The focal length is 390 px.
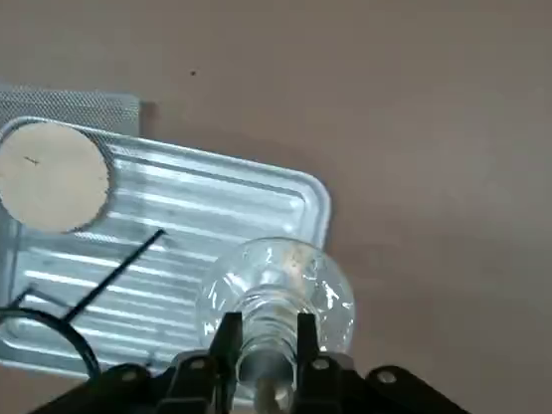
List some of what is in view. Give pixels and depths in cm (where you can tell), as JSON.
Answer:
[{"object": "tripod", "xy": [116, 275]}, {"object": "ribbed tray", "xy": [259, 195], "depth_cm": 31.2}, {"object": "alcohol lamp", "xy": [281, 273], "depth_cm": 18.7}]

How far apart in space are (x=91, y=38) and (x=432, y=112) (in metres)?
0.272

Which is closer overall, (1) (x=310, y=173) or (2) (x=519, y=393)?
(1) (x=310, y=173)

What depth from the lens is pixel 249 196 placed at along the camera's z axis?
31.2cm

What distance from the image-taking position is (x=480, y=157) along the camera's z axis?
0.313 metres

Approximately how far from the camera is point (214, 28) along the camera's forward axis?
11.70 inches

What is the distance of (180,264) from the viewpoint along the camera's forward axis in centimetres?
31.7

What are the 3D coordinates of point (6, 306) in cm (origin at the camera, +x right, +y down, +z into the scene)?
(-21.6, 8.0, 31.6)

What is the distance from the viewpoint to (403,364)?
33.3 centimetres

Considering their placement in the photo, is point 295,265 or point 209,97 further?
point 209,97

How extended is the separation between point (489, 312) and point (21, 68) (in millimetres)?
431

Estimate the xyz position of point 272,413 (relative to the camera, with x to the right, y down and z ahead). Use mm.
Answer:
(-1, 64, 118)

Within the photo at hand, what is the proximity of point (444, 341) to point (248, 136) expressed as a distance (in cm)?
24.5

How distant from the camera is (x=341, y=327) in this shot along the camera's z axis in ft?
0.636

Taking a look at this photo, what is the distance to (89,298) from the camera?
0.739 ft

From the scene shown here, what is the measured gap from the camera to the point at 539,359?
335 millimetres

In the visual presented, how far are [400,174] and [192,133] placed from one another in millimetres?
171

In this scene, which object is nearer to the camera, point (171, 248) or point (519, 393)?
point (171, 248)
